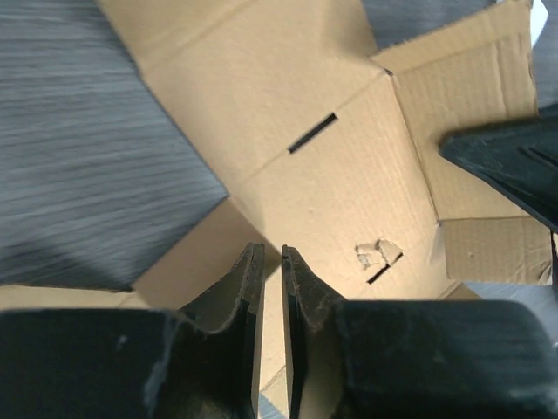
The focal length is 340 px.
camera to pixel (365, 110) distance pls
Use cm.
17.9cm.
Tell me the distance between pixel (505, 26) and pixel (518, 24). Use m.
0.004m.
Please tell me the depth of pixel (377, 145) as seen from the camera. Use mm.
188mm.
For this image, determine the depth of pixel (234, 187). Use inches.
6.3in.
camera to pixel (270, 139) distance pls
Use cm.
16.0cm.
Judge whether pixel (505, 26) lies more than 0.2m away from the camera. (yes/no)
No.
